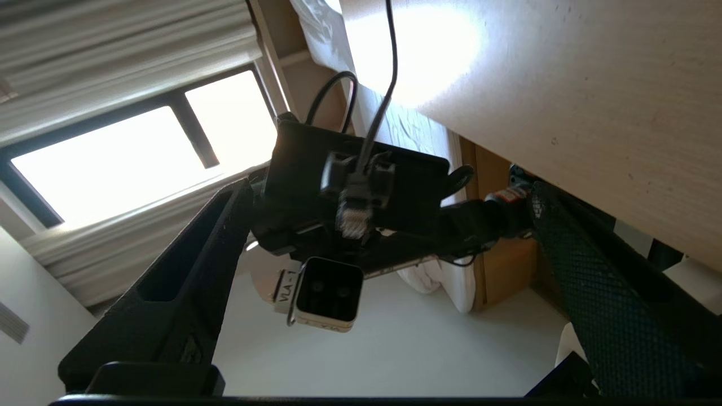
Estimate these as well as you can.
Hey, which is nearer the camera, the spot at pixel 546,35 or the spot at pixel 182,127?
[1] the spot at pixel 182,127 [2] the spot at pixel 546,35
2

How far does the camera sit from the spot at pixel 113,208?
[1] 2.28 m [2] 4.54 m
1

Camera distance of the spot at pixel 45,225?
[1] 8.17 m [2] 2.25 m [3] 5.31 m [4] 3.45 m
2

Estimate the distance from the camera to the spot at pixel 96,234.
[1] 2.20 m [2] 3.70 m
1

Need depth of the spot at pixel 267,344 from the camera.
[1] 1.06 m [2] 2.08 m
2

Along the viewing direction, how far away is the spot at pixel 245,342?
[1] 2.13 m [2] 1.01 m [3] 0.48 m [4] 4.52 m
1

Tell me how far it is between the spot at pixel 182,127 and the spot at pixel 546,35.
[1] 2.27 m [2] 4.62 m
1

